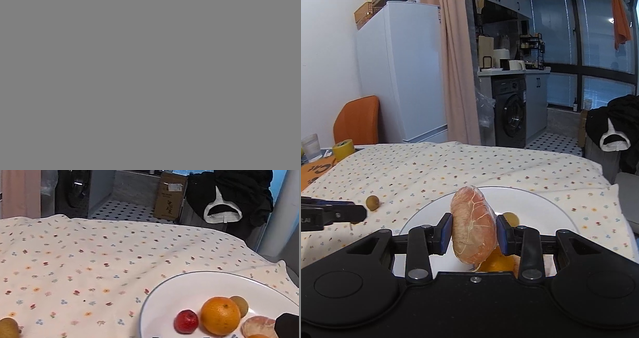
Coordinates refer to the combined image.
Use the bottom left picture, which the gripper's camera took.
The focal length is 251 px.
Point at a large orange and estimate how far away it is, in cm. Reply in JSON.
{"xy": [220, 315], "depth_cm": 25.1}
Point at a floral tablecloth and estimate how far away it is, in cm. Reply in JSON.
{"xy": [51, 268], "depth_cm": 29.8}
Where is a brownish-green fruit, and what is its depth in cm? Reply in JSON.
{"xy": [7, 332], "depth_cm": 18.4}
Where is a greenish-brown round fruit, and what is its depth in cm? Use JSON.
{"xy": [239, 306], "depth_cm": 28.3}
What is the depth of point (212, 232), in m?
0.515
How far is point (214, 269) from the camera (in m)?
0.391
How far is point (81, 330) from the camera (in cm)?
23.0
